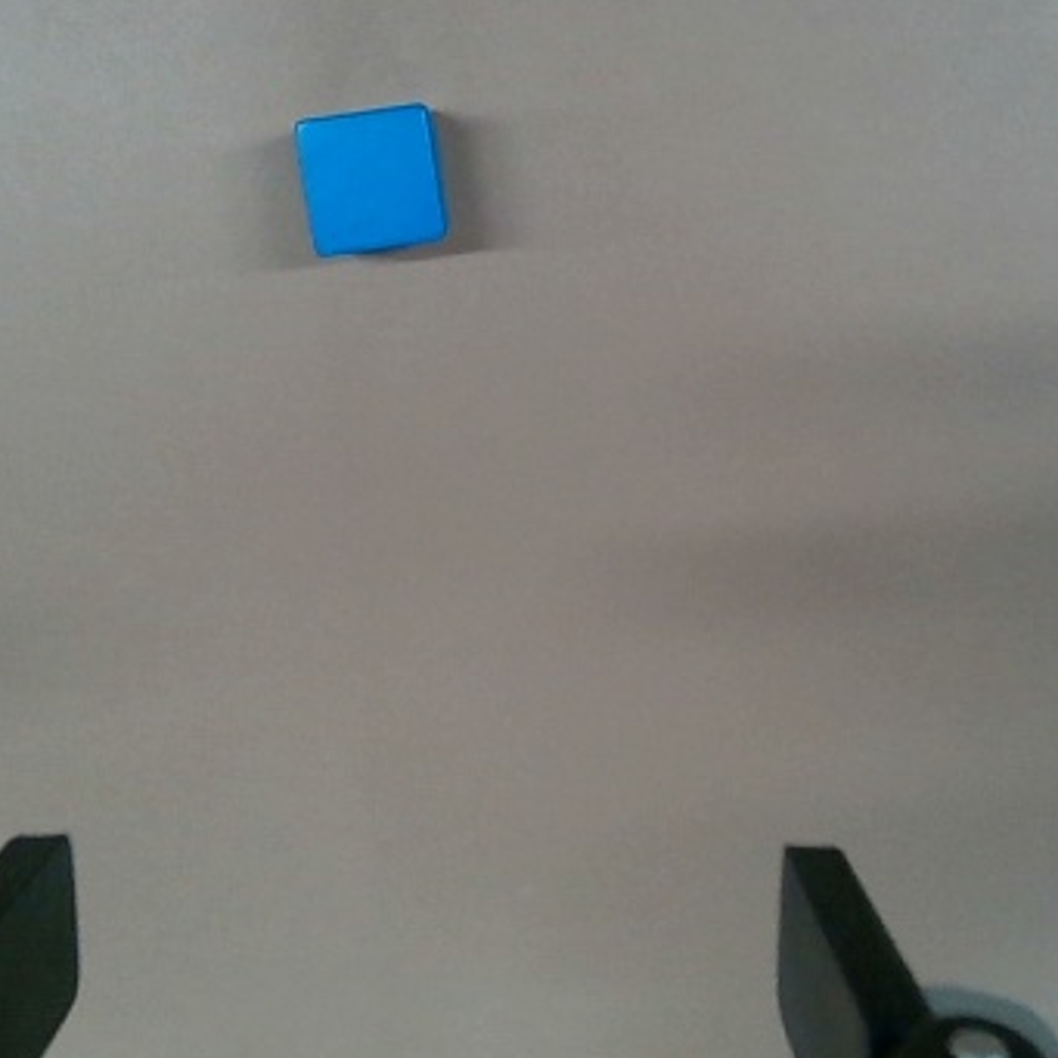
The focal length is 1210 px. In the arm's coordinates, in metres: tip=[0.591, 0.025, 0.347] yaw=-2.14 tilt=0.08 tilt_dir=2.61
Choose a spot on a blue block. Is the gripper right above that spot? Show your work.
Blue block: pixel (370, 165)
Where the gripper would land: (482, 415)
Offset right in the picture ≈ -0.037 m
Offset up in the picture ≈ 0.101 m
Picture right, in the arm's axes = (cos(yaw), sin(yaw)) = (cos(-2.14), sin(-2.14)) = (-0.539, -0.842)
Picture up, in the arm's axes = (-sin(yaw), cos(yaw)) = (0.842, -0.539)
Move = offset right * picture right + offset up * picture up = -0.037 * (-0.539, -0.842) + 0.101 * (0.842, -0.539) = (0.105, -0.023) m
New position = tip + move = (0.591, 0.025) + (0.105, -0.023) = (0.696, 0.002) m
Length of the move = sqrt(0.105^2 + (-0.023)^2) = 0.107 m
Lined up (within 0.02 m)? 0.107 >= 0.02, so no
